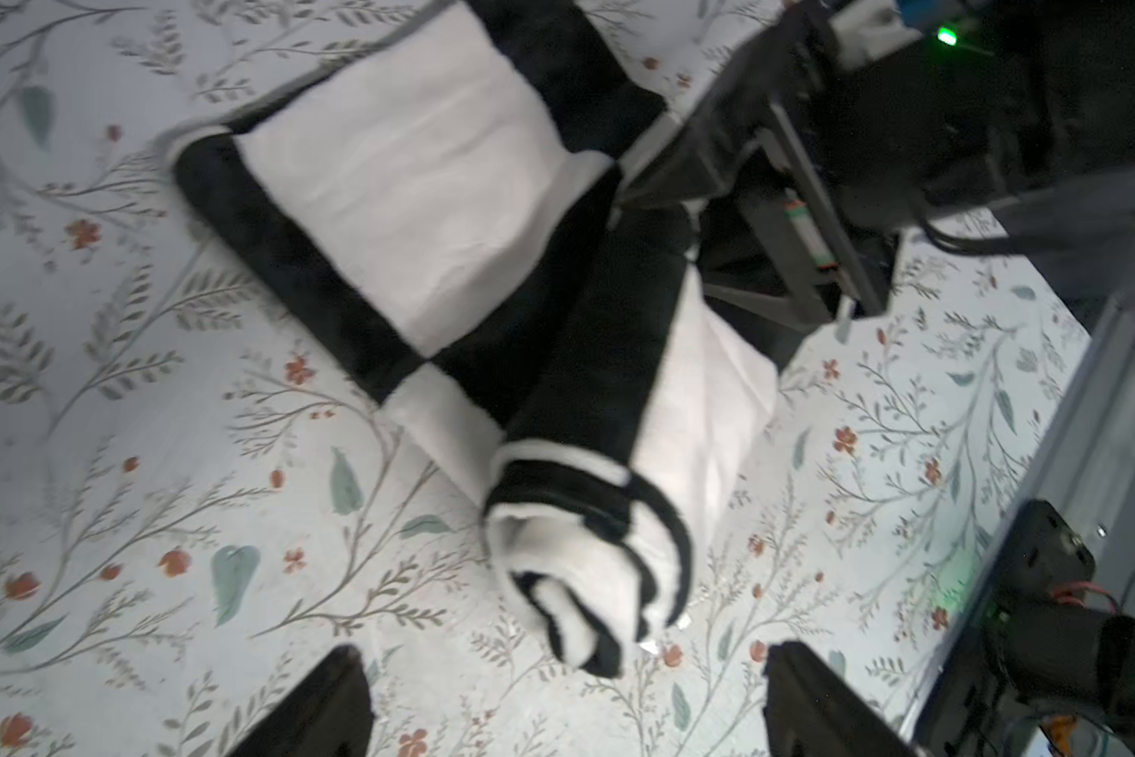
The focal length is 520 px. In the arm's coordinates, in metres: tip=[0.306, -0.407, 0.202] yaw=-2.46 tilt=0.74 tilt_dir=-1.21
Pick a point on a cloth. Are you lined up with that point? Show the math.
Cloth: pixel (412, 193)
Spot straight below the gripper: (461, 561)
Gap right in the image: about -0.036 m
Gap up in the image: about 0.180 m
Image right, in the arm's axes = (cos(yaw), sin(yaw)) = (cos(-2.46), sin(-2.46)) = (-0.777, -0.630)
Image up, in the arm's axes = (-sin(yaw), cos(yaw)) = (0.630, -0.777)
Move = gap right * image right + gap up * image up = -0.036 * (-0.777, -0.630) + 0.180 * (0.630, -0.777) = (0.141, -0.117) m
Target = tip + move = (0.306, -0.407) + (0.141, -0.117) = (0.447, -0.524) m
Length of the move = sqrt(0.141^2 + (-0.117)^2) = 0.183 m
Lined up (within 0.02 m)? 0.183 >= 0.02, so no
